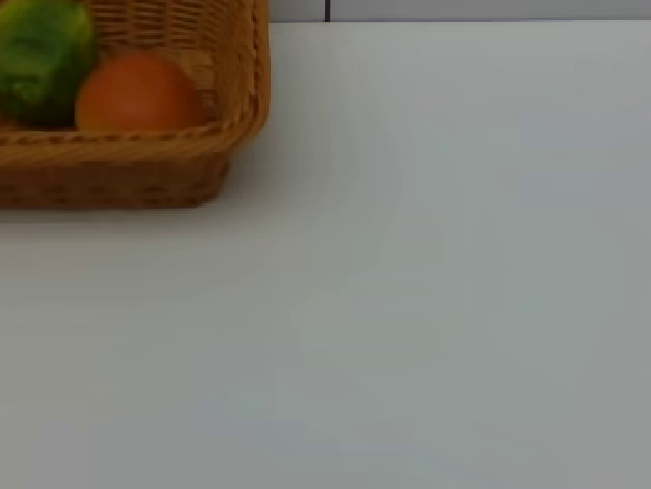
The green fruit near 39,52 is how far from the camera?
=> 545 mm
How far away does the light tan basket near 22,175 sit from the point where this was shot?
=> 516 mm
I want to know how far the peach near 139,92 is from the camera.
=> 534 mm
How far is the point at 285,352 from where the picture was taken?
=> 485 mm
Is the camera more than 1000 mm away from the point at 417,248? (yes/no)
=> No
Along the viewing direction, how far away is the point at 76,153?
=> 488 mm
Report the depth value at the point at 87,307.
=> 505 mm
